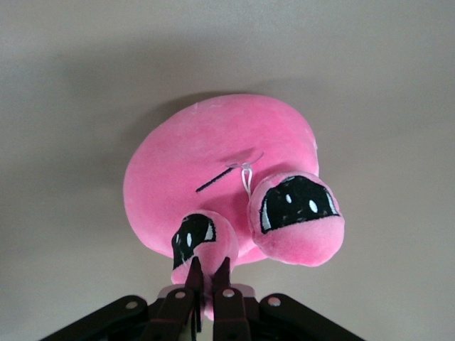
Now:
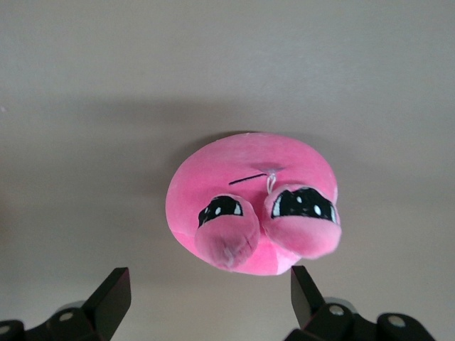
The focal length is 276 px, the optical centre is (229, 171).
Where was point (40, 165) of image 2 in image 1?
out of view
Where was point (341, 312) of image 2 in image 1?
on the gripper
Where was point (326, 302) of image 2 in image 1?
on the gripper
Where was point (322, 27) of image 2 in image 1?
out of view
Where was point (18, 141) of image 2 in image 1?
out of view
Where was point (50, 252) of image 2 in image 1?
[34, 264]
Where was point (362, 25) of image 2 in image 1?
out of view
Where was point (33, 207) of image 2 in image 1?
out of view
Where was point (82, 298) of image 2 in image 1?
[81, 297]
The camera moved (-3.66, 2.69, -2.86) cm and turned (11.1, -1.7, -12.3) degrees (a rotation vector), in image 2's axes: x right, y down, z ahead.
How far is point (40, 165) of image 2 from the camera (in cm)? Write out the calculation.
Same point in image 1: out of view, so can't triangulate
Estimated depth ~ 36.7 cm
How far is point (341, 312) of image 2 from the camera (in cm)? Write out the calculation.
Same point in image 1: it moves with the camera, so can't triangulate
Estimated depth ~ 10.2 cm
